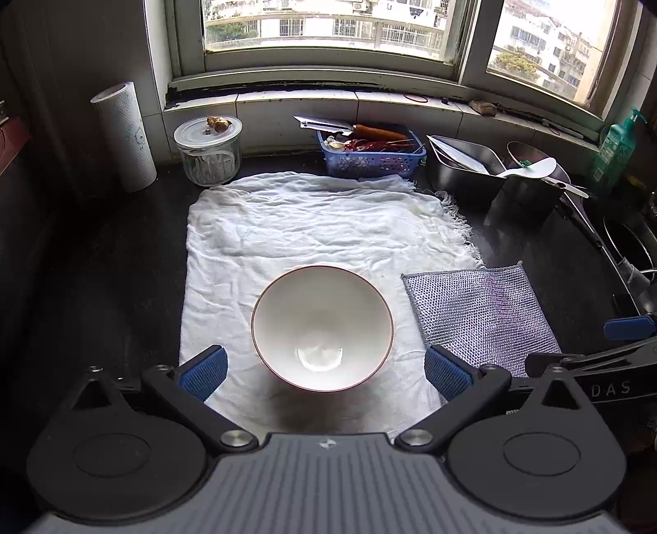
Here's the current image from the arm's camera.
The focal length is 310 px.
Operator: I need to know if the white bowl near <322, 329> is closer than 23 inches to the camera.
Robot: Yes
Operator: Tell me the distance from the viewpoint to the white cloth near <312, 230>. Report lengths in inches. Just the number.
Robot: 15.4
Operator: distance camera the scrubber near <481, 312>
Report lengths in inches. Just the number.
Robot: 12.9
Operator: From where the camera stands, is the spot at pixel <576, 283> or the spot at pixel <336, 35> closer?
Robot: spot at pixel <576, 283>
